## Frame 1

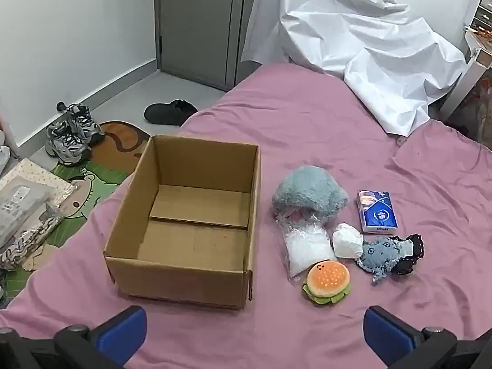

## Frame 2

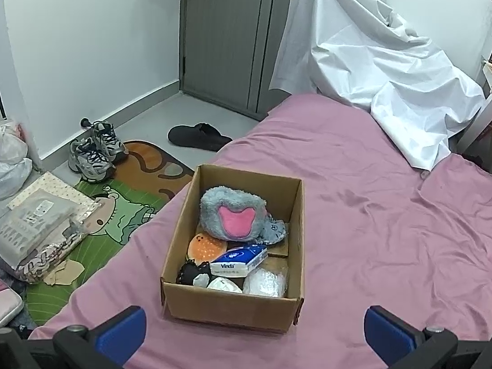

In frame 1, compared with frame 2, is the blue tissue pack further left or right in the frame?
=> right
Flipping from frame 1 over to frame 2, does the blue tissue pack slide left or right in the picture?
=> left
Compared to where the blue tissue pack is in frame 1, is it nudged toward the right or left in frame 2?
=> left
